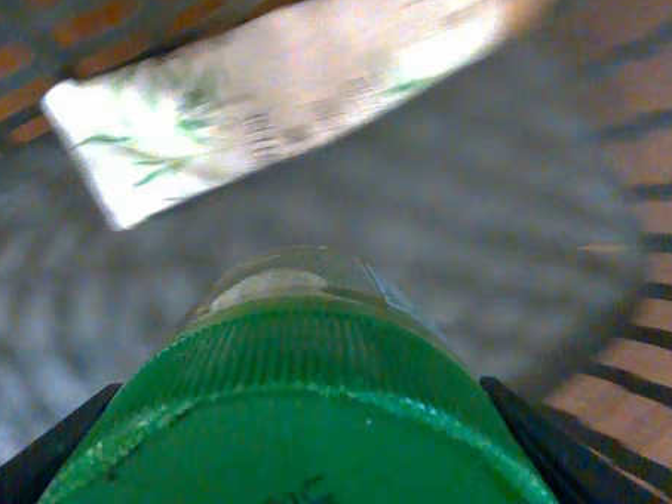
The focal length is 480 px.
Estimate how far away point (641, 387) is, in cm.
21.8
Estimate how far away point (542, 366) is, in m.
0.255
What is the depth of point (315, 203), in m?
0.234
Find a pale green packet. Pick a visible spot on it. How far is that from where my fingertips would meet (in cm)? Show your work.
Where the fingertips would meet: at (300, 408), depth ≈ 9.5 cm
Pale green packet: at (177, 123), depth ≈ 17.2 cm
Forward = object depth − fingertip depth = 17.2 − 9.5 = 7.7 cm
Right of the fingertips ≈ -4.5 cm
Down from the fingertips ≈ -7.5 cm
Distance = √(forward² + right² + down²) = √(7.7² + (-4.5)² + (-7.5)²) = 11.7 cm
